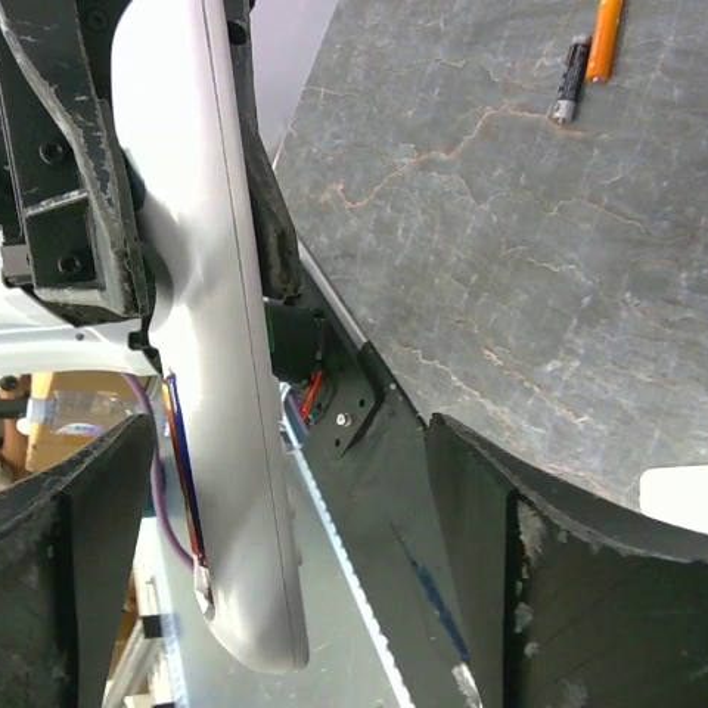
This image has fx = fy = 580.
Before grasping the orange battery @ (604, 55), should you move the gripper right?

Yes

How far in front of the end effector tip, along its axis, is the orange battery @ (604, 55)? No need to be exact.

Looks like 21 centimeters.

